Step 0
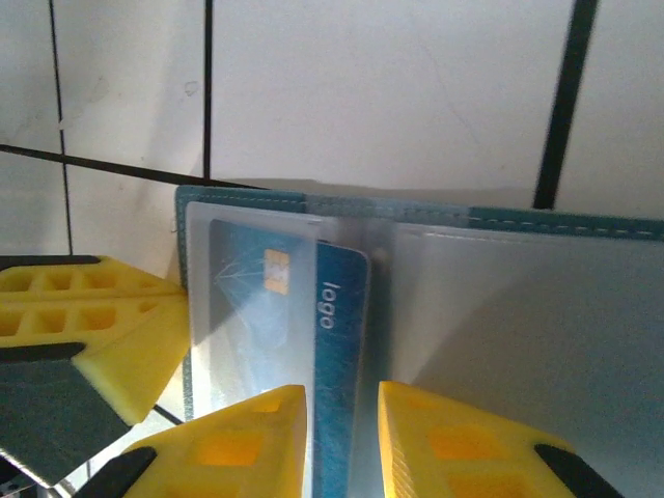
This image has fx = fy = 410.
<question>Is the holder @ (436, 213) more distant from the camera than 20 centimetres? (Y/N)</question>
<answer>N.</answer>
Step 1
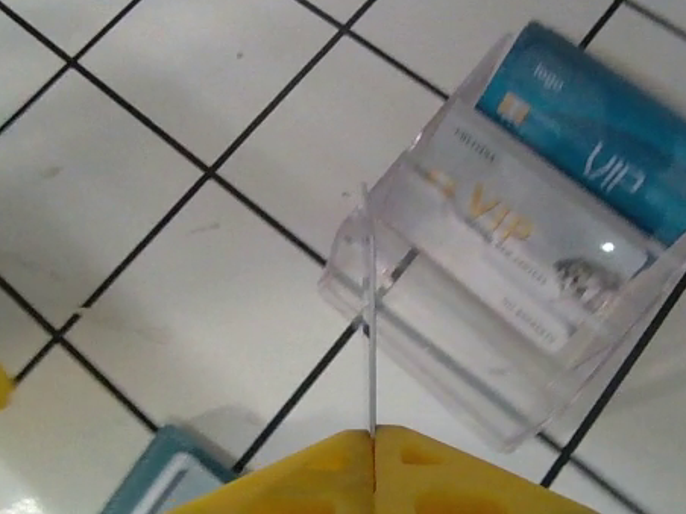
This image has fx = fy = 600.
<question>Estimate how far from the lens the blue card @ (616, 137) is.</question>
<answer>20.7 centimetres.</answer>
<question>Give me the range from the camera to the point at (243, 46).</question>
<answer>30.1 centimetres.</answer>
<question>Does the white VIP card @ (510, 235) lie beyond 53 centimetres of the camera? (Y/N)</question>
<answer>N.</answer>
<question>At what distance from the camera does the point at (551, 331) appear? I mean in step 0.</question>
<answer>8.2 centimetres.</answer>
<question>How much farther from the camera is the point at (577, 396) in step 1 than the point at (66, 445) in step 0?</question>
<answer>12.5 centimetres.</answer>
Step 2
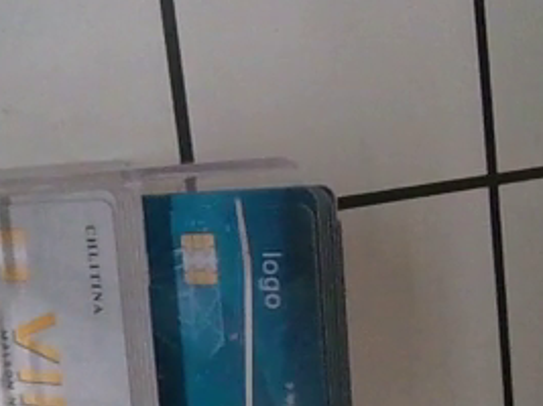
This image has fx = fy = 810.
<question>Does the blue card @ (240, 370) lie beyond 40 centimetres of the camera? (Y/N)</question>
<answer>N.</answer>
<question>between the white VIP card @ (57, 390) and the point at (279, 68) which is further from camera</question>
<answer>The point at (279, 68).</answer>
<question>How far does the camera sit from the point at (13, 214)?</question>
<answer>16.3 centimetres.</answer>
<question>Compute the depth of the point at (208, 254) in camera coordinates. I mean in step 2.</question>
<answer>16.3 centimetres.</answer>
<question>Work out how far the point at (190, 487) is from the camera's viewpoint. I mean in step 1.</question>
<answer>23.9 centimetres.</answer>
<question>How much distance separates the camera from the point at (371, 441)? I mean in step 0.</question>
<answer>10.4 centimetres.</answer>
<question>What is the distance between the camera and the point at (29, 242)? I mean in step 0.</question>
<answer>22.4 centimetres.</answer>
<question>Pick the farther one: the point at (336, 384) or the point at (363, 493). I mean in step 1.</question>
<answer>The point at (336, 384).</answer>
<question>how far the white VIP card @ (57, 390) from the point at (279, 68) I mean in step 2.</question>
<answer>11.3 centimetres.</answer>
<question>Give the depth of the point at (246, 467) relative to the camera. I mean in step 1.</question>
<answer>24.8 centimetres.</answer>
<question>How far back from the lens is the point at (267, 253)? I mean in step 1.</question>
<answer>27.1 centimetres.</answer>
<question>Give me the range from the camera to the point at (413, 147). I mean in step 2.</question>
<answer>25.0 centimetres.</answer>
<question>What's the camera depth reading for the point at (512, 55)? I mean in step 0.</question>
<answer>7.8 centimetres.</answer>
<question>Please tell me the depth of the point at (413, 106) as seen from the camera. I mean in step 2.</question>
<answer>24.9 centimetres.</answer>
